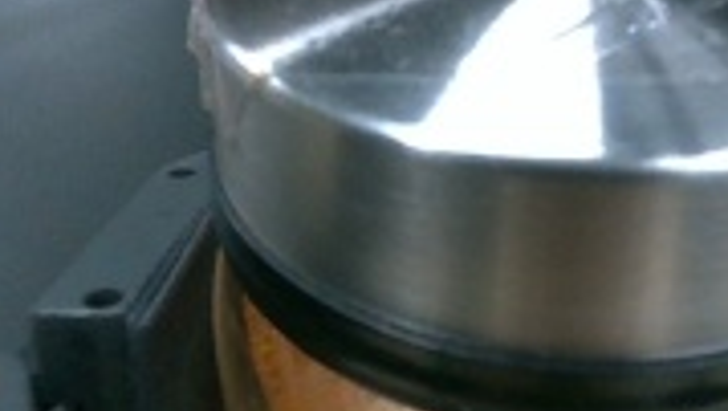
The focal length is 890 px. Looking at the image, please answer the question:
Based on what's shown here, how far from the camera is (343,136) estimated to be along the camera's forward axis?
2.25 inches

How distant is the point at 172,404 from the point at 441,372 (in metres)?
0.028

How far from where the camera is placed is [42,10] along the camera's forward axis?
1.039 ft

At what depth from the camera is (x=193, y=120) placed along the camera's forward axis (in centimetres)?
25.7

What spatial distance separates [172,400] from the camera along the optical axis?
0.079 m

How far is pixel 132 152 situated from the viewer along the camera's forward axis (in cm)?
24.7

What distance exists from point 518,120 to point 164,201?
4.5 cm

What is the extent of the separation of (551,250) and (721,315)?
0.013m

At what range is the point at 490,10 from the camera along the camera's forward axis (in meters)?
0.065

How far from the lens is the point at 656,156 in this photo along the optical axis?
5.2cm

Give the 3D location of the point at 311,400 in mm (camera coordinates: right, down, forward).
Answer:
(-4, 15, 71)

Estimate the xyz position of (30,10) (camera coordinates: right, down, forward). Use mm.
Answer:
(-115, -69, 317)

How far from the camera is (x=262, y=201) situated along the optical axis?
6.6cm

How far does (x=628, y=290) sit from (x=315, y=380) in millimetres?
26

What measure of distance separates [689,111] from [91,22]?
28.2 centimetres

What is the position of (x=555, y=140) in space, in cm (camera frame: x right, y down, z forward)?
(1.2, -0.4, 5.3)

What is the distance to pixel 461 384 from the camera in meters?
0.062
